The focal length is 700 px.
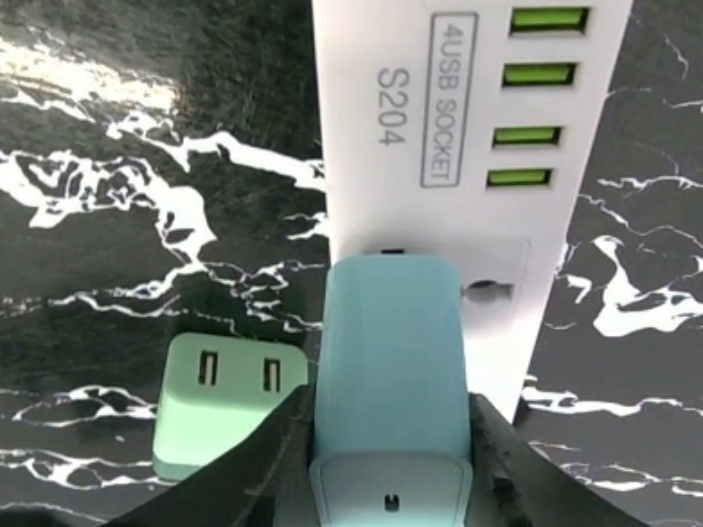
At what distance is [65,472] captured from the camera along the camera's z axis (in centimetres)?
26.6

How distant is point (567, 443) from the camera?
0.271 meters

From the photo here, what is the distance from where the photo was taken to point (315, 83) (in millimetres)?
150

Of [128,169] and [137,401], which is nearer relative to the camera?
[128,169]

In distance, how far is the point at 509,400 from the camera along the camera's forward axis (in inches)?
7.34

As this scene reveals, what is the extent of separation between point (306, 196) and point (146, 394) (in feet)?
0.328

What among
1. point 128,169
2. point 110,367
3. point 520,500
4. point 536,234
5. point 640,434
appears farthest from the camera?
point 640,434

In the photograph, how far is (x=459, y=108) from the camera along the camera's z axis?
0.389 ft

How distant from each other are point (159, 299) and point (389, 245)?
82 millimetres

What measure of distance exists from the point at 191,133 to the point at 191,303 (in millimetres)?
57

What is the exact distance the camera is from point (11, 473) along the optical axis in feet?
0.869

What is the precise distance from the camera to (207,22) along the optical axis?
139 millimetres

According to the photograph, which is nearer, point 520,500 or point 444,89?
point 520,500

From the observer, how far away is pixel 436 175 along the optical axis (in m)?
0.128

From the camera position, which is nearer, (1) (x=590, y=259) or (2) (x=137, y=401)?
(1) (x=590, y=259)

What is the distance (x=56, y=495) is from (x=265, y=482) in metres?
0.226

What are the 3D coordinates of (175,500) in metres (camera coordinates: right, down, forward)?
(-0.021, 0.028, 0.084)

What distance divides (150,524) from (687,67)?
5.49 inches

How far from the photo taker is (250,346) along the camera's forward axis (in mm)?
208

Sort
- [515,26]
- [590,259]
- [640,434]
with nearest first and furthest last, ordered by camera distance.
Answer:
[515,26] < [590,259] < [640,434]

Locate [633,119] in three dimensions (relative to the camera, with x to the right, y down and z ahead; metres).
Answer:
(0.065, -0.033, 0.159)

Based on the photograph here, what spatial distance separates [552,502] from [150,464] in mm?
214

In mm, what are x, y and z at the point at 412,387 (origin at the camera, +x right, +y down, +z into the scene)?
(11, 22, 125)
